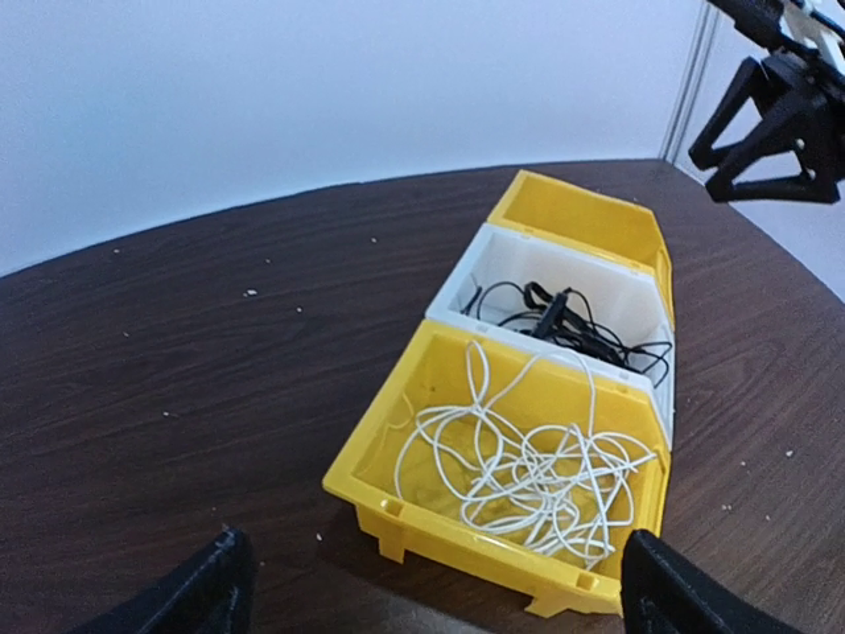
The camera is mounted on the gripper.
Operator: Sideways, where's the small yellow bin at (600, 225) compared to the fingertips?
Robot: Right 16.2 centimeters
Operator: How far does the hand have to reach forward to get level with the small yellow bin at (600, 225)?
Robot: Around 36.3 centimeters
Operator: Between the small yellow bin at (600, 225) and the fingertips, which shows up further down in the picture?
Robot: The fingertips
